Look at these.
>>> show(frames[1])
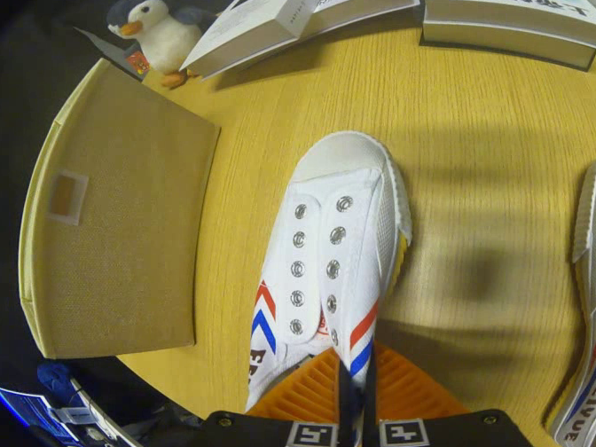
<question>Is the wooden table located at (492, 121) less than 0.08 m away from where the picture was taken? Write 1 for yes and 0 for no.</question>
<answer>0</answer>
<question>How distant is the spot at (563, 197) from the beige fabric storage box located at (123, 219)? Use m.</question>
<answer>0.34 m</answer>
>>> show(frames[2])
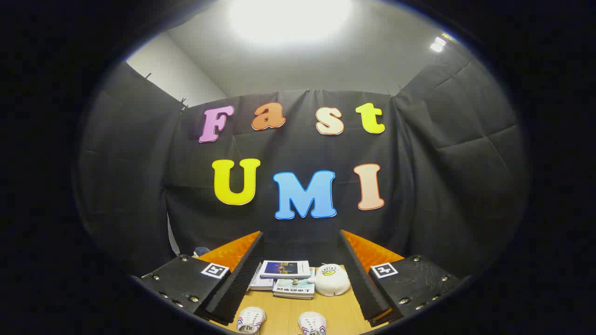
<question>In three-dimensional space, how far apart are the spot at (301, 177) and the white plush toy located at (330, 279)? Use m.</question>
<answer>0.64 m</answer>
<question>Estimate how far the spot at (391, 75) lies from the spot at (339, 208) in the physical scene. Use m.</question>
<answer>2.69 m</answer>
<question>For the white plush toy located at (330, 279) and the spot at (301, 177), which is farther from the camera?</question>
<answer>the spot at (301, 177)</answer>
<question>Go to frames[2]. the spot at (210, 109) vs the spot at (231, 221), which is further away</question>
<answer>the spot at (210, 109)</answer>
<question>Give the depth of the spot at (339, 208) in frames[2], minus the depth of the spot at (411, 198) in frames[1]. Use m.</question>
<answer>0.66 m</answer>
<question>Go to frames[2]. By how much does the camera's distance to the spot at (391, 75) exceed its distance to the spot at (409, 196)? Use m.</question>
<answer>0.99 m</answer>
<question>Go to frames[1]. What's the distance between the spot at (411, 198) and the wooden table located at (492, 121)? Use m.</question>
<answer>0.10 m</answer>
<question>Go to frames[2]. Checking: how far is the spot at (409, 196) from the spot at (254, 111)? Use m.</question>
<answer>1.25 m</answer>
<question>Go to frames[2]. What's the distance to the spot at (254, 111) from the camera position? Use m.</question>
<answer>1.02 m</answer>
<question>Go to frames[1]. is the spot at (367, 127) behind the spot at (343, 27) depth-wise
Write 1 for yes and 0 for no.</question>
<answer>0</answer>
